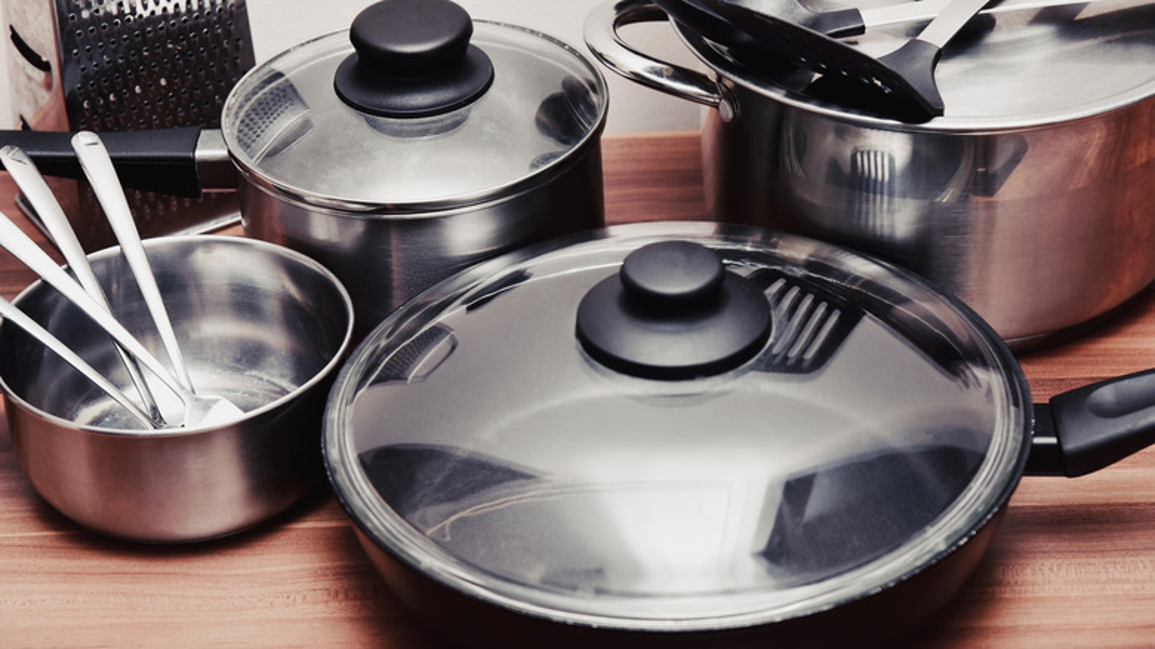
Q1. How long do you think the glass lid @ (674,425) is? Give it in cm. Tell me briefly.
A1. 25.3 cm end to end.

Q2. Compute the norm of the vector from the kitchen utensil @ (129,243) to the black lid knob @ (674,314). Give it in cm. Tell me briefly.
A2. About 24.3 cm apart.

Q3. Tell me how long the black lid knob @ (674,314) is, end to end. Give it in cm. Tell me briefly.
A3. About 7.0 cm.

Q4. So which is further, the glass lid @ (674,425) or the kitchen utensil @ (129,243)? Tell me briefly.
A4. The kitchen utensil is farther.

